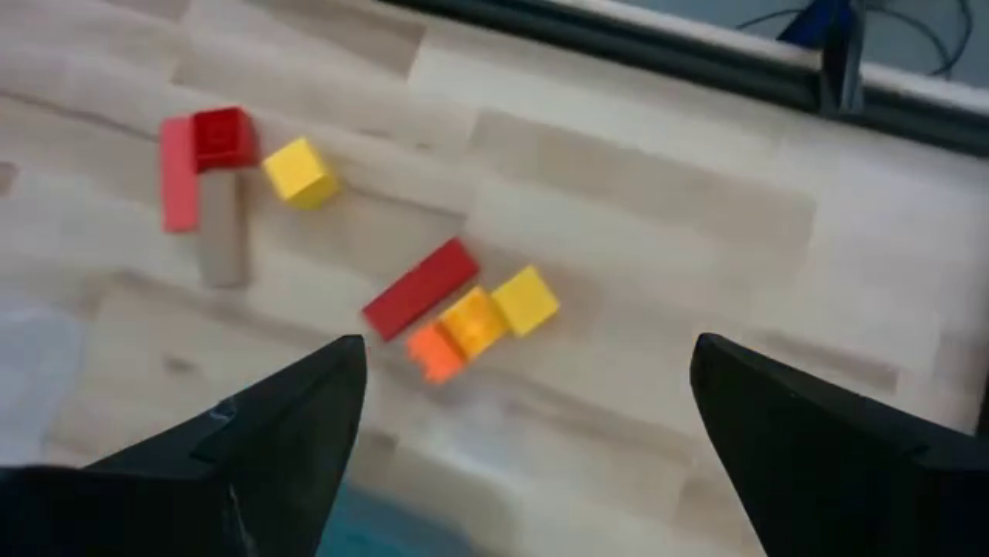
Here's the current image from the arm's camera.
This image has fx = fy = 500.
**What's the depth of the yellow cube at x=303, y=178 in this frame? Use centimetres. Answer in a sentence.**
Looking through the camera, the yellow cube at x=303, y=178 is about 30.5 centimetres away.

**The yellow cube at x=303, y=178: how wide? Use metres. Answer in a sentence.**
The real width of the yellow cube at x=303, y=178 is roughly 0.032 metres.

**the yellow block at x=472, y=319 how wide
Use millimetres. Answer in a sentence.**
The yellow block at x=472, y=319 measures 29 millimetres across.

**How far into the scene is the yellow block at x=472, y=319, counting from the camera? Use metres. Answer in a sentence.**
The z-distance from the camera to the yellow block at x=472, y=319 is 0.298 metres.

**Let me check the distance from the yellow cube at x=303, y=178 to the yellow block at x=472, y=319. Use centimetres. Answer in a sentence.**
As the crow flies, the yellow cube at x=303, y=178 to the yellow block at x=472, y=319 is 13.4 centimetres.

